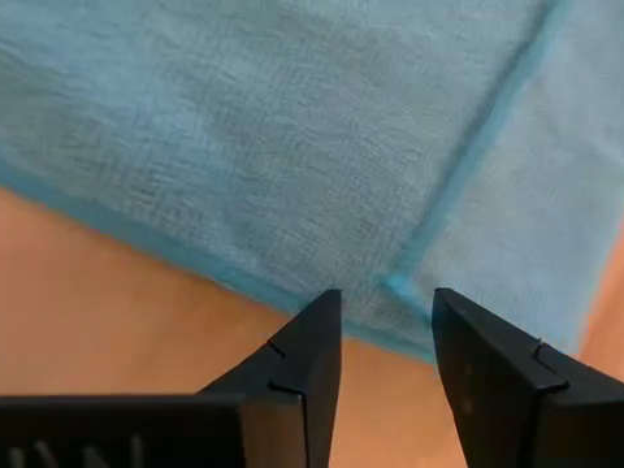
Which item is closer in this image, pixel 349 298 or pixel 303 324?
pixel 303 324

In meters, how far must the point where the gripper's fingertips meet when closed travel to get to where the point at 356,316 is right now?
0.012

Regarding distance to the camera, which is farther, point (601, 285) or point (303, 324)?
point (601, 285)

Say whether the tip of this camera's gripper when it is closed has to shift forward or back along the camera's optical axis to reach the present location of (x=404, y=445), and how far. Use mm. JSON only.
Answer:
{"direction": "forward", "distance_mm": 25}

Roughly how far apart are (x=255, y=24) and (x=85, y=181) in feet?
0.164

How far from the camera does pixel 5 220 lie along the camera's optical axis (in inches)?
3.27

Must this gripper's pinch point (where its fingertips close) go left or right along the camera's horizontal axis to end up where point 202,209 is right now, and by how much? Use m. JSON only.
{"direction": "left", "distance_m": 0.043}

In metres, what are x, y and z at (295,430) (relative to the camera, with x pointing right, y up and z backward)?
(-0.002, -0.030, -0.063)

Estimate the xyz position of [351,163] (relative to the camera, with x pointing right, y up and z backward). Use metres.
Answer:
(0.011, 0.019, -0.111)

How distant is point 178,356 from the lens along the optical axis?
0.327ft

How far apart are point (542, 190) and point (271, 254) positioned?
0.331 feet

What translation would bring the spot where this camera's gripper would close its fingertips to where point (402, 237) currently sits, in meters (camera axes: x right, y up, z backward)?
(0.008, 0.019, -0.012)

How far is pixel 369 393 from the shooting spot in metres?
0.124

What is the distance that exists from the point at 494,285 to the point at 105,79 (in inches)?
4.94

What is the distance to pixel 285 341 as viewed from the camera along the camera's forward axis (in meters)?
0.075

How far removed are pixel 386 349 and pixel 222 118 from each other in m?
0.079

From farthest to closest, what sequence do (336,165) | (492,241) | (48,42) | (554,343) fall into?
(554,343), (492,241), (336,165), (48,42)

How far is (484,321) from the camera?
3.18 inches

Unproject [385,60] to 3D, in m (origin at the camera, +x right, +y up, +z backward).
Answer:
(0.020, 0.046, -0.110)

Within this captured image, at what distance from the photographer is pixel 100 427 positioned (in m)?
0.036

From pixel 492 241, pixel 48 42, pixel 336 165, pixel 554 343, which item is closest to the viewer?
pixel 48 42

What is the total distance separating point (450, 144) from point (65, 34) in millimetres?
97

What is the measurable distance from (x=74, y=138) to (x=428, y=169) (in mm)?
88

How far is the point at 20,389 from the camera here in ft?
0.288

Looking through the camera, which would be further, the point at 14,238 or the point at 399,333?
the point at 399,333

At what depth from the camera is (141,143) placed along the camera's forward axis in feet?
0.296

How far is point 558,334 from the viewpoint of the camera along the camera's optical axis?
15.8 cm
